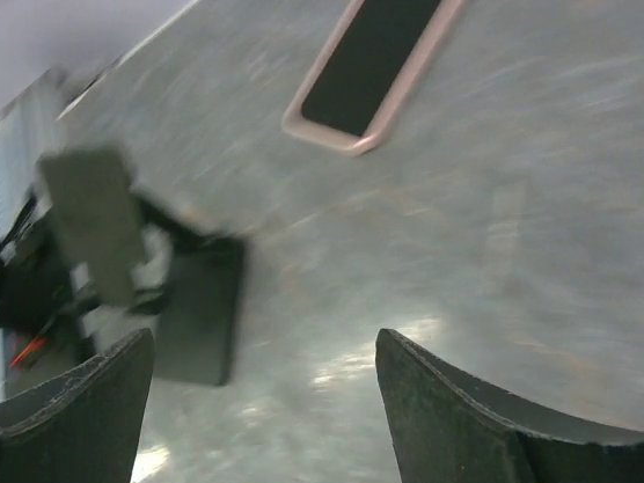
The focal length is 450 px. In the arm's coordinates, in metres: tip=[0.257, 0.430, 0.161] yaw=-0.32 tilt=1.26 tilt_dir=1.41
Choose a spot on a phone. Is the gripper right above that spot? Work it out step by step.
Phone: pixel (382, 43)
Spot straight below the gripper: (374, 390)
Offset right in the picture ≈ 0.033 m
Offset up in the picture ≈ 0.249 m
Picture right, in the arm's axes = (cos(yaw), sin(yaw)) = (cos(-0.32), sin(-0.32)) = (0.949, -0.315)
Picture up, in the arm's axes = (-sin(yaw), cos(yaw)) = (0.315, 0.949)
Move = offset right × picture right + offset up × picture up = 0.033 × (0.949, -0.315) + 0.249 × (0.315, 0.949) = (0.110, 0.226) m
New position = tip + move = (0.257, 0.430) + (0.110, 0.226) = (0.367, 0.656) m
Length of the move = √(0.110² + 0.226²) = 0.251 m
Lined up (within 0.02 m)? 0.251 ≥ 0.02, so no
